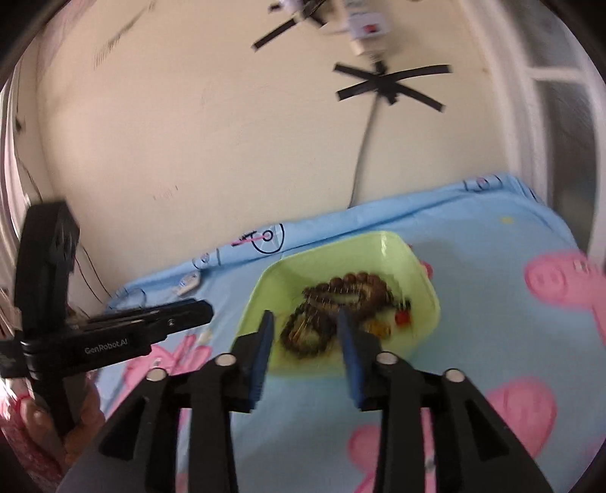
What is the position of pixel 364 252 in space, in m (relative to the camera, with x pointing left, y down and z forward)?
(-0.071, -0.009, 0.277)

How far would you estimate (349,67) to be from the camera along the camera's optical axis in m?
0.292

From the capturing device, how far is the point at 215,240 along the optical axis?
0.497 metres

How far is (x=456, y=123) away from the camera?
0.311 m

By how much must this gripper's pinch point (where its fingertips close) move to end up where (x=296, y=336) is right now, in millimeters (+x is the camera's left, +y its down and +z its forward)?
(10, 43, 101)

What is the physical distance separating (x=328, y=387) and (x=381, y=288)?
111 millimetres

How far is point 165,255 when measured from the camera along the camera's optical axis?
537 mm

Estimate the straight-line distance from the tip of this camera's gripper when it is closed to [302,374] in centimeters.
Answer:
7.2

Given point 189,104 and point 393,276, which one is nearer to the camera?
point 393,276

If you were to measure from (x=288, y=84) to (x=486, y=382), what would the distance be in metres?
0.473

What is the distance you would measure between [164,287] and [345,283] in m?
0.490

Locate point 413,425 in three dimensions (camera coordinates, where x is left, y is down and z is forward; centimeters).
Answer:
(-3.0, 4.6, 4.7)

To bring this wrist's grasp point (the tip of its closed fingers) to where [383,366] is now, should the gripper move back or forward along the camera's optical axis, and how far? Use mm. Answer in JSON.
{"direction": "back", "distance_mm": 56}

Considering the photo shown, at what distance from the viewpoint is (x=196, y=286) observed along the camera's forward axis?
45.3cm

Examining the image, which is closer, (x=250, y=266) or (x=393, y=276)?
(x=393, y=276)

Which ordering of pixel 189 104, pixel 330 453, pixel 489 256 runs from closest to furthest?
pixel 330 453 → pixel 489 256 → pixel 189 104

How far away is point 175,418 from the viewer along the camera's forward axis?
5.6 centimetres

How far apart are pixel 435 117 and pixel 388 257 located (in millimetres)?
296

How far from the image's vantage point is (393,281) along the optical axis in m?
0.245

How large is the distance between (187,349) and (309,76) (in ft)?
1.565

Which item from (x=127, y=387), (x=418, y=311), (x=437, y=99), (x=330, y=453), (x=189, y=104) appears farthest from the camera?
(x=189, y=104)

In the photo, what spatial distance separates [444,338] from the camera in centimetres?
17.0

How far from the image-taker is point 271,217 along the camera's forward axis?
1.499ft

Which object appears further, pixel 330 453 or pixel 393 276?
pixel 393 276

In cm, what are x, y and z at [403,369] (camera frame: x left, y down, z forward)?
(-3.5, 3.9, 7.1)

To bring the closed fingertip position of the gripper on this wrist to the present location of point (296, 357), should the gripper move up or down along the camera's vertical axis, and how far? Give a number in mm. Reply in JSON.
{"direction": "down", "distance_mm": 57}

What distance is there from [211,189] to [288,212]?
0.168 metres
